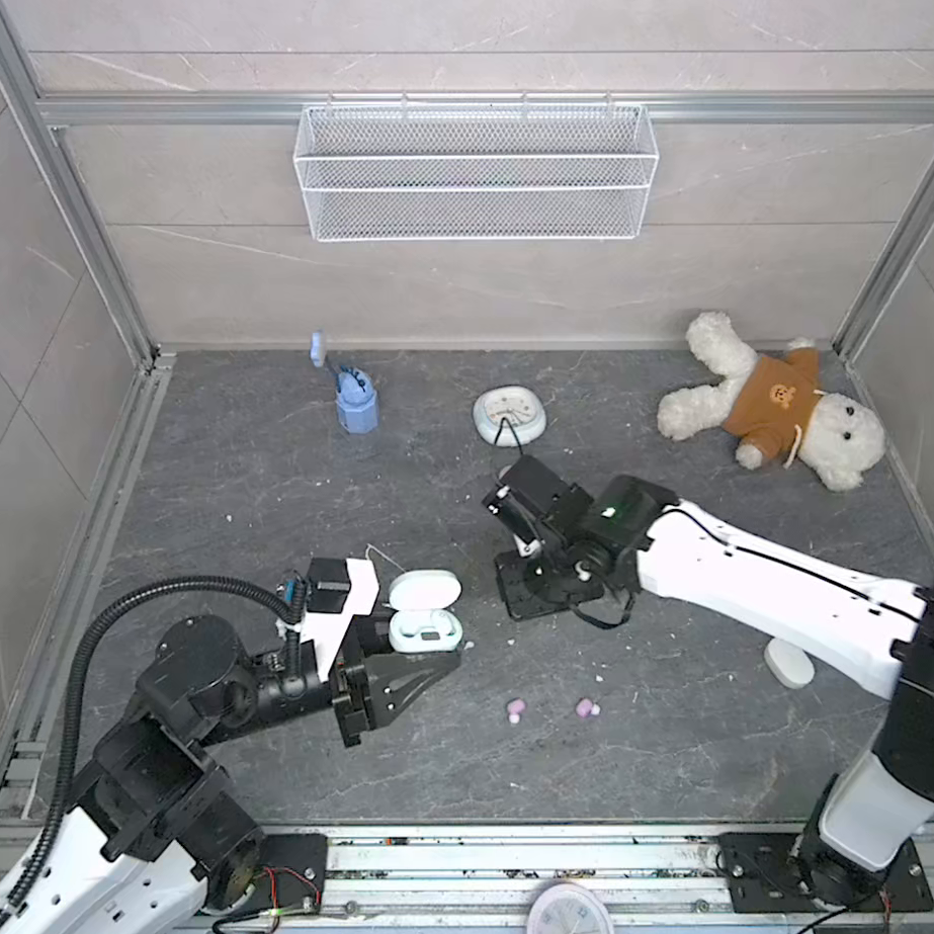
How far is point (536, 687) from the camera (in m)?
0.877
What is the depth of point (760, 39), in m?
0.884
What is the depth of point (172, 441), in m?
1.116
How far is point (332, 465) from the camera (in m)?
1.082
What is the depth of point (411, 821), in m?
0.789
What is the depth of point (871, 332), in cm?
121.9
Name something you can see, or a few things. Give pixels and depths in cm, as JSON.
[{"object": "white teddy bear brown shirt", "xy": [779, 403], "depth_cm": 105.7}]
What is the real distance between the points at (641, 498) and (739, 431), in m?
0.567
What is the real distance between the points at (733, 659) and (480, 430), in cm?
45.7
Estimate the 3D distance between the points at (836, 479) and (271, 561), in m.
0.791
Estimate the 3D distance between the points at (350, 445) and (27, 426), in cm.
42.2
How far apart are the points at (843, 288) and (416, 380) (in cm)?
70.1
